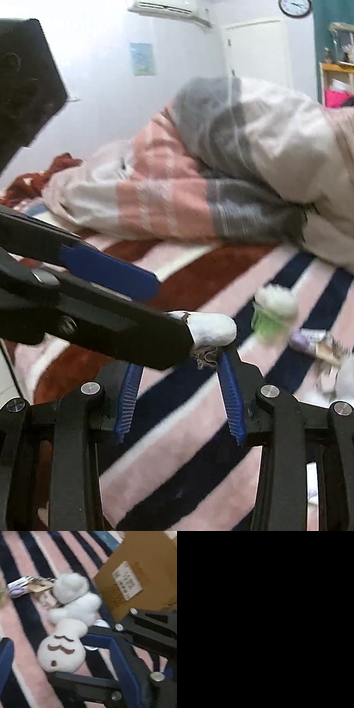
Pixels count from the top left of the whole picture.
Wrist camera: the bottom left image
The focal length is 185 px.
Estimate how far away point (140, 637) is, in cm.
14.8
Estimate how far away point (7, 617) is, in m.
0.255
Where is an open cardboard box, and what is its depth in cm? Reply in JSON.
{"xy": [149, 572], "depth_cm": 25.9}
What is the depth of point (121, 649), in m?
0.102
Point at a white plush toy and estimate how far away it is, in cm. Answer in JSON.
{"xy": [78, 596], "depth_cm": 26.9}
